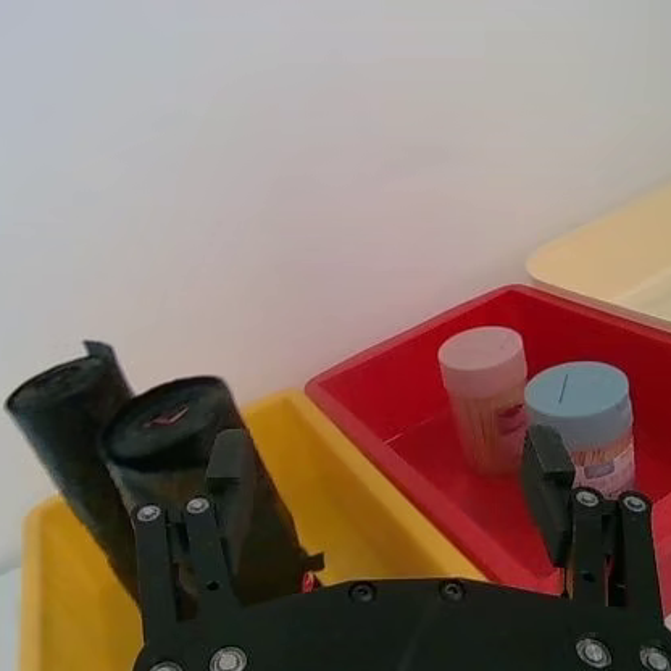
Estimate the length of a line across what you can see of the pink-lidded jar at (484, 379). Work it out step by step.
Actual span ≈ 8.8 cm
Edge pixels: (477, 327), (498, 471)
Apparent span = √((498 − 477)² + (471 − 327)²) = 146 px
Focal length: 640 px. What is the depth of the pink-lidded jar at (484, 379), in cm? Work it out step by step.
Depth = focal length × actual span / apparent span = 640 × 8.8 / 146 = 38.6 cm
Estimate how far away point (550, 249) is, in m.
0.49
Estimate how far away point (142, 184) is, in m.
0.41
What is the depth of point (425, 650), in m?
0.10
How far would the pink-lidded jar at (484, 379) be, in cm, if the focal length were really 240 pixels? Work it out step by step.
Depth = focal length × actual span / apparent span = 240 × 8.8 / 146 = 14.5 cm
